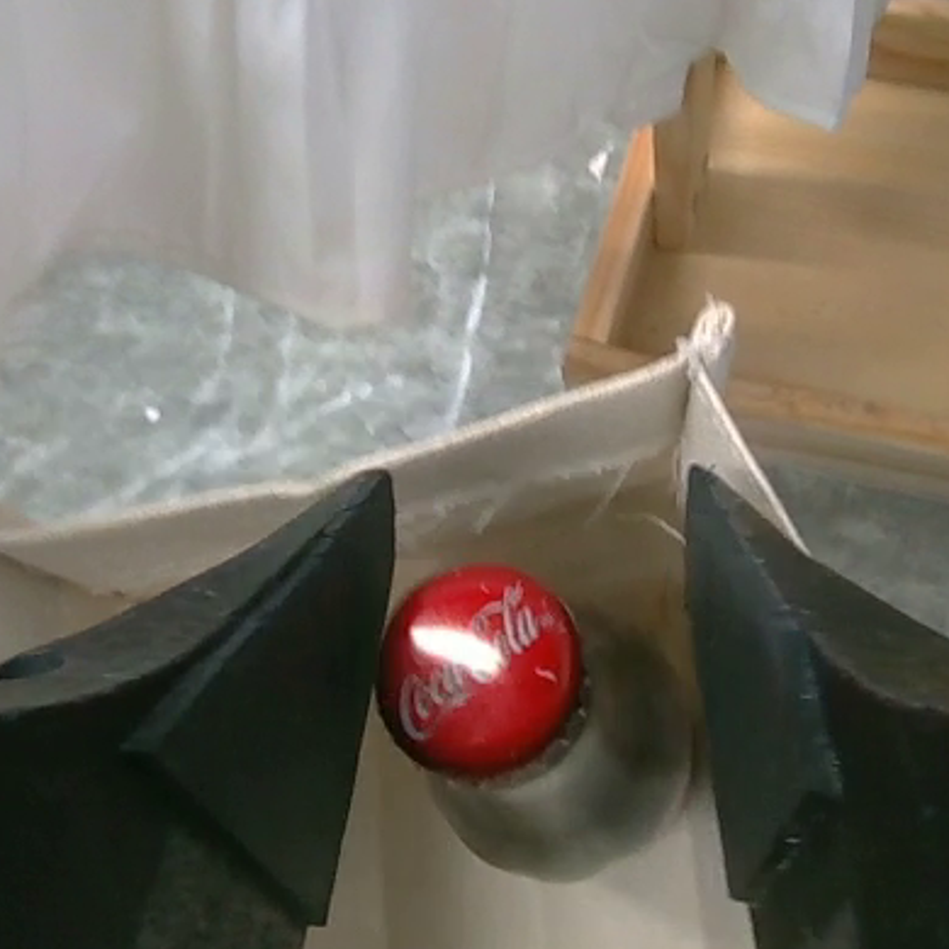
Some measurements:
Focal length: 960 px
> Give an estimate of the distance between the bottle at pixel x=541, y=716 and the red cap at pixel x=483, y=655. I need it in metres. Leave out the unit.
0.010
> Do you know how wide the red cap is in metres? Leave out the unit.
0.025
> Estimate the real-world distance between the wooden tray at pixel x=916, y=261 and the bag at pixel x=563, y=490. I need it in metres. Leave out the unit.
0.326
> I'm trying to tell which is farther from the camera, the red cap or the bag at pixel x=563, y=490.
bag
